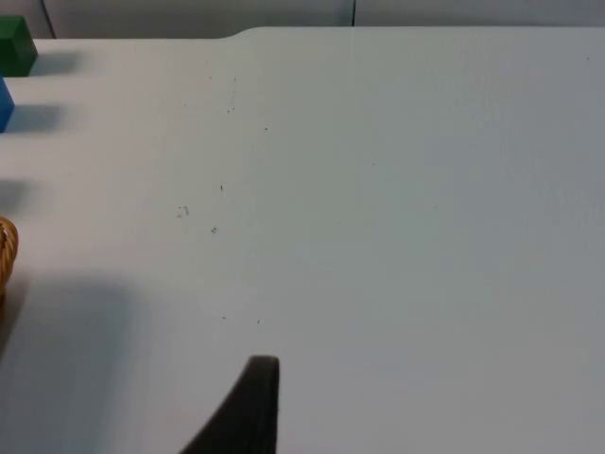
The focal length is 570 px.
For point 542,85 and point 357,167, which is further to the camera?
point 542,85

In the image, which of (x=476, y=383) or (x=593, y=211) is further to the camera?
(x=593, y=211)

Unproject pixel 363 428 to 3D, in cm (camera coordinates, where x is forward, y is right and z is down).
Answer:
(39.1, 4.2, 12.5)

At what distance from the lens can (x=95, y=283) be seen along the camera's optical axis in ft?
1.555

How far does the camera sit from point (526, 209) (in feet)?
1.741

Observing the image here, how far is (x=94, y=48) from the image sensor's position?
2.325 feet

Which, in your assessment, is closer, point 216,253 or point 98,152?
point 216,253

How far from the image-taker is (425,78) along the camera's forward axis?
67.0cm

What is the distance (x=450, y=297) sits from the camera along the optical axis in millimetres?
464

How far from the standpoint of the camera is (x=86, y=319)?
450 mm

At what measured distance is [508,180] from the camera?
1.826 feet

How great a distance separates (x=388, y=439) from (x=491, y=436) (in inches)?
2.71

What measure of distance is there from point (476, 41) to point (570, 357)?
0.447 m

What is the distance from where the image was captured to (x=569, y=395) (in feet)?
1.340

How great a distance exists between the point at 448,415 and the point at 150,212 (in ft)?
1.013

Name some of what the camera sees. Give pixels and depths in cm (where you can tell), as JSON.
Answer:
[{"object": "blue cube", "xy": [3, 104]}, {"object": "green cube", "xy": [16, 45], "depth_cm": 64.5}]

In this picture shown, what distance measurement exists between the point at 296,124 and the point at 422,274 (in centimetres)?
23.0

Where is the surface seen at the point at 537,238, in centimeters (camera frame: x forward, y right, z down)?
(50.7, 20.6, -0.4)
